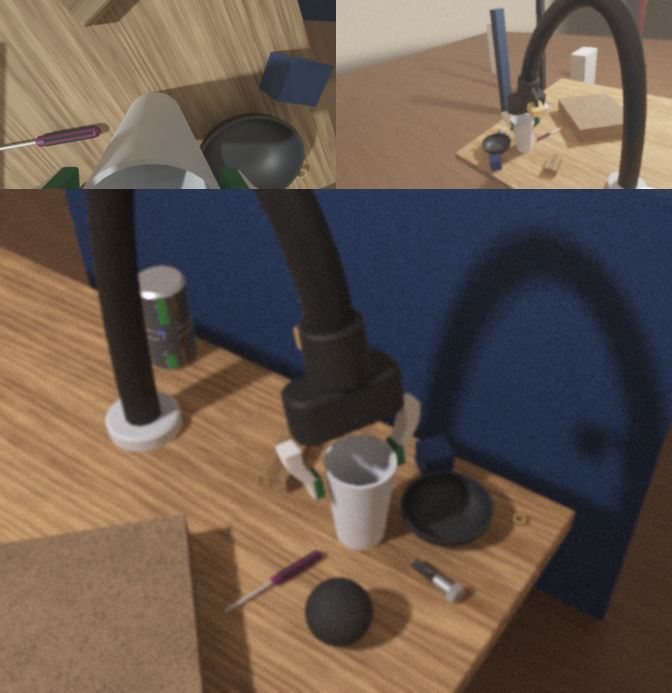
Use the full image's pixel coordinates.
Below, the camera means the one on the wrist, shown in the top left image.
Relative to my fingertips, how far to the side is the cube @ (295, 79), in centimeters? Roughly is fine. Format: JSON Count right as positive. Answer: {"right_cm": 11}
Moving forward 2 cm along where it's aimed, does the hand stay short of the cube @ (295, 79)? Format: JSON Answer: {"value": true}
